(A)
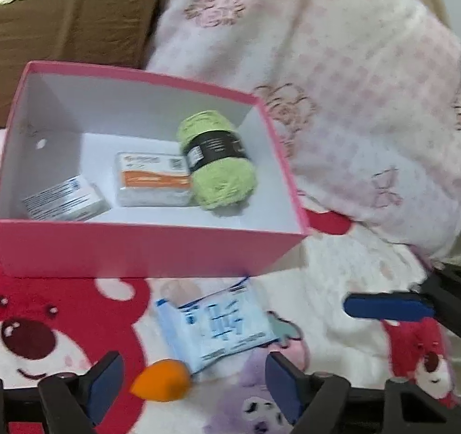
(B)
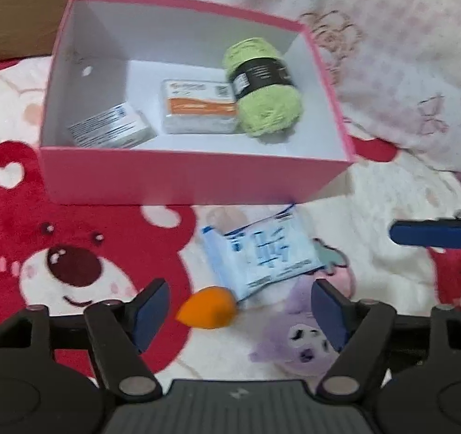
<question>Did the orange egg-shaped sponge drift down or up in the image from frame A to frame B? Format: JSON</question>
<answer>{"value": "up"}</answer>
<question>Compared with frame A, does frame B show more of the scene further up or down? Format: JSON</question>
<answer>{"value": "down"}</answer>
